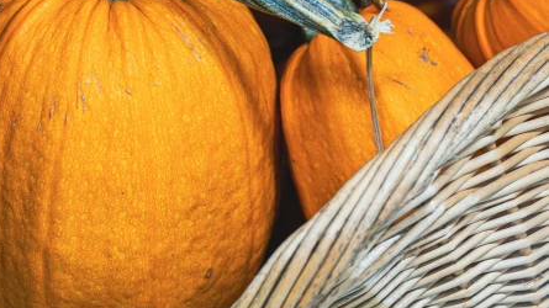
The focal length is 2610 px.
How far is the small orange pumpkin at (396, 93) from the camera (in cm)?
145.0
